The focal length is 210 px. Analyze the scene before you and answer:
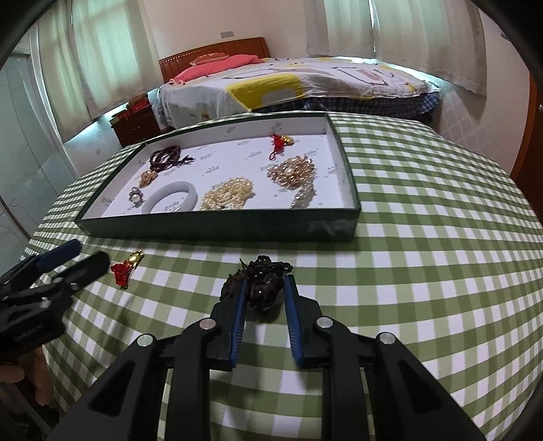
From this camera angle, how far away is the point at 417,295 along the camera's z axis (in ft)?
0.368

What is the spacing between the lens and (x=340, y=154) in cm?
19.1

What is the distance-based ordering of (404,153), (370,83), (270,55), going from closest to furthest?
(404,153)
(370,83)
(270,55)

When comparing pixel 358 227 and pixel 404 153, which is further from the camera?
pixel 404 153

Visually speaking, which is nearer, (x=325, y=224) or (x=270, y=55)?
(x=325, y=224)

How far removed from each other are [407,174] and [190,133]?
0.332m

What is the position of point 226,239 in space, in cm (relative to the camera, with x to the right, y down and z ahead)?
(-3.1, 0.5, 17.0)

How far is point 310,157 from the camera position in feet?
0.788

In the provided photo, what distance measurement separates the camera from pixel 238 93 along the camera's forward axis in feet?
1.420

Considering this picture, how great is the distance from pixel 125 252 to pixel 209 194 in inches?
4.38

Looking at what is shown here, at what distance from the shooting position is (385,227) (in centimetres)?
15.5

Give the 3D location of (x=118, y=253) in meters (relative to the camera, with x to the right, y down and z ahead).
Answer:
(-0.161, 0.022, 0.187)

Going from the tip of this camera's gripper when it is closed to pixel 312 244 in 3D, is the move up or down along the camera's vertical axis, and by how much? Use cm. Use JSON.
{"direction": "up", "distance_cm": 2.8}

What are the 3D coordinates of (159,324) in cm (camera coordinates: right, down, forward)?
(-7.8, 6.8, 13.0)

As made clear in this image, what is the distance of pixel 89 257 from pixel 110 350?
79 mm

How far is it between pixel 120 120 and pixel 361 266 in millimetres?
2291

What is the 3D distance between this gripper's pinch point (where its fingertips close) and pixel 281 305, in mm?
15

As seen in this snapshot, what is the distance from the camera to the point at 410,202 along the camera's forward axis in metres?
0.169

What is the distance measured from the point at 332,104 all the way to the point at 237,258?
25.34 inches

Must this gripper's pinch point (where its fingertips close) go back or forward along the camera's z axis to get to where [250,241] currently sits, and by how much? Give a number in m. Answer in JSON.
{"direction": "forward", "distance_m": 0.038}

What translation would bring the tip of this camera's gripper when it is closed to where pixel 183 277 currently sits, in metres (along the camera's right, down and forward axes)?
(-0.066, -0.001, 0.026)

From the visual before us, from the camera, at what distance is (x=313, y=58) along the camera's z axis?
1.350 metres

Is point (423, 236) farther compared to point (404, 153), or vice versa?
point (404, 153)

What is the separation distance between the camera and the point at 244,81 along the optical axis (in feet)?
1.473

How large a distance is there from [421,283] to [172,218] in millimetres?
198

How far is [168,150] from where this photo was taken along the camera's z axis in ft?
1.054

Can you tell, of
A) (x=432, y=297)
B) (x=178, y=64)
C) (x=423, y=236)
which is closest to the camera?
(x=432, y=297)
